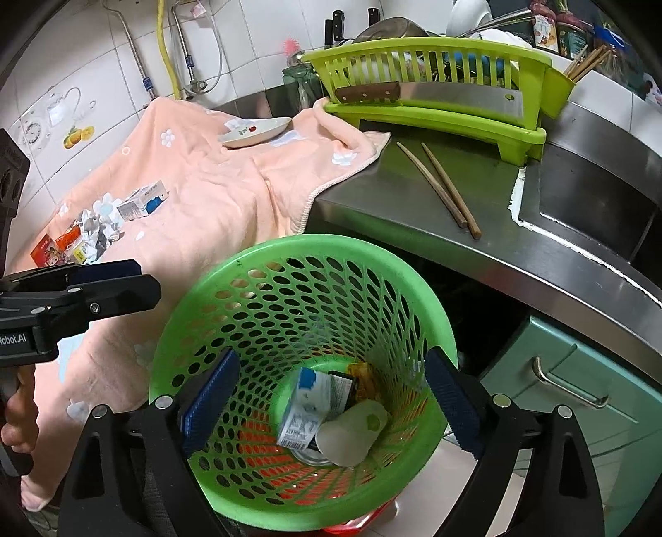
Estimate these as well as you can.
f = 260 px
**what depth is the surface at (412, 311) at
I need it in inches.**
~8.2 in

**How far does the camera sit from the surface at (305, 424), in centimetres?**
~29.1 cm

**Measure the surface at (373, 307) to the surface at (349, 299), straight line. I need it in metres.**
~0.034 m

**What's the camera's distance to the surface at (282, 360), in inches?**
~15.1 in

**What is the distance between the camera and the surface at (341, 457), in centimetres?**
~25.4 cm

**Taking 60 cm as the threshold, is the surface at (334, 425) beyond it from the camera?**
No

